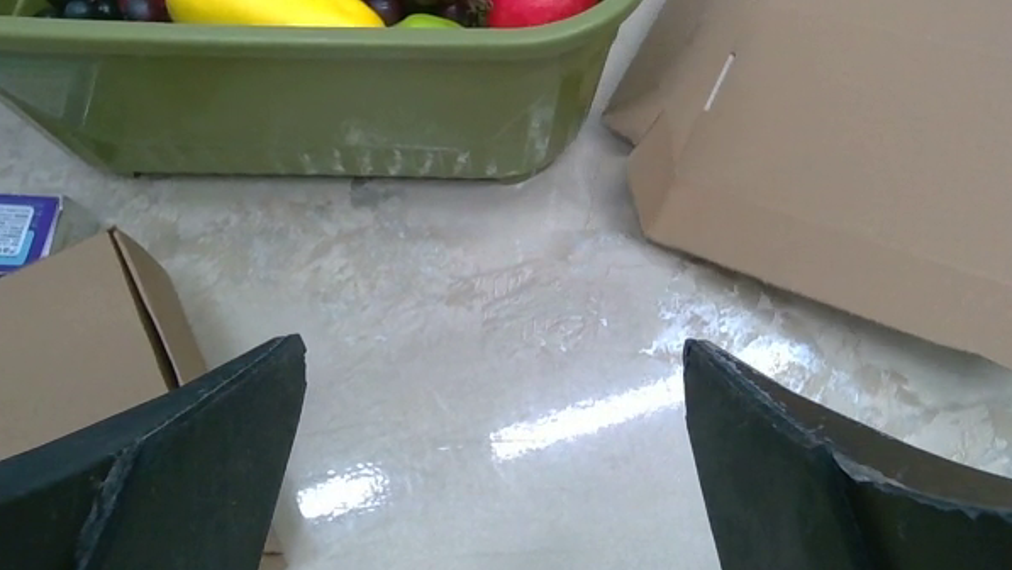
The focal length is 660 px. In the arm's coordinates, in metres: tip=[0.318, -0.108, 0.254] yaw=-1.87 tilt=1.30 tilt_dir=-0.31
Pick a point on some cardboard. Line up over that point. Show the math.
Cardboard: pixel (834, 102)
Going straight down, the gripper lands at: (496, 481)
Offset right in the picture ≈ 0.243 m
Offset up in the picture ≈ 0.261 m
Picture right, in the arm's axes = (cos(yaw), sin(yaw)) = (cos(-1.87), sin(-1.87)) = (-0.295, -0.956)
Picture up, in the arm's axes = (-sin(yaw), cos(yaw)) = (0.956, -0.295)
Move = offset right × picture right + offset up × picture up = 0.243 × (-0.295, -0.956) + 0.261 × (0.956, -0.295) = (0.178, -0.309) m
Goal = tip + move = (0.318, -0.108) + (0.178, -0.309) = (0.496, -0.417) m
Distance to move = √(0.178² + (-0.309)²) = 0.357 m
Lined up to begin with (within 0.02 m)? 0.357 ≥ 0.02, so no
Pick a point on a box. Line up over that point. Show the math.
Box: pixel (82, 335)
Going straight down, the gripper lands at: (496, 481)
Offset right in the picture ≈ -0.203 m
Offset up in the picture ≈ 0.059 m
Picture right, in the arm's axes = (cos(yaw), sin(yaw)) = (cos(-1.87), sin(-1.87)) = (-0.295, -0.956)
Picture up, in the arm's axes = (-sin(yaw), cos(yaw)) = (0.956, -0.295)
Move = offset right × picture right + offset up × picture up = -0.203 × (-0.295, -0.956) + 0.059 × (0.956, -0.295) = (0.116, 0.177) m
Goal = tip + move = (0.318, -0.108) + (0.116, 0.177) = (0.434, 0.069) m
Distance to move = √(0.116² + 0.177²) = 0.212 m
Lined up to begin with (within 0.02 m)? 0.212 ≥ 0.02, so no
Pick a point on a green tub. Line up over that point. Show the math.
Green tub: pixel (141, 97)
Going straight down, the gripper lands at: (496, 481)
Offset right in the picture ≈ -0.175 m
Offset up in the picture ≈ 0.161 m
Picture right, in the arm's axes = (cos(yaw), sin(yaw)) = (cos(-1.87), sin(-1.87)) = (-0.295, -0.956)
Picture up, in the arm's axes = (-sin(yaw), cos(yaw)) = (0.956, -0.295)
Move = offset right × picture right + offset up × picture up = -0.175 × (-0.295, -0.956) + 0.161 × (0.956, -0.295) = (0.206, 0.120) m
Goal = tip + move = (0.318, -0.108) + (0.206, 0.120) = (0.524, 0.012) m
Distance to move = √(0.206² + 0.120²) = 0.238 m
Lined up to begin with (within 0.02 m)? 0.238 ≥ 0.02, so no
